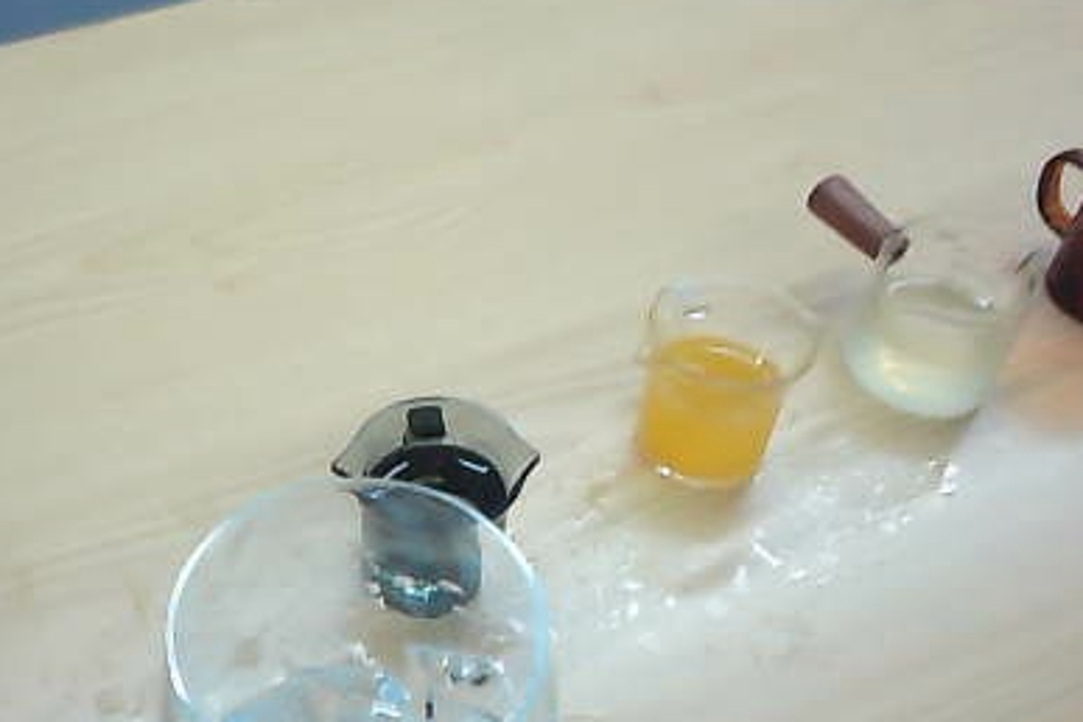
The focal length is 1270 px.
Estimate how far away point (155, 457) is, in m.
0.50
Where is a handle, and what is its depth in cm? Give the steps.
Pixel: (835, 200)
Edges: (819, 186), (882, 245)
Span in the image = √((882 - 819)² + (245 - 186)²) = 86 px
True span ≈ 3.8 cm
Depth = focal length × true span / span in the image = 1270 × 3.8 / 86 = 56.1 cm
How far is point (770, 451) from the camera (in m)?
0.51
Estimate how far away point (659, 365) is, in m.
0.48
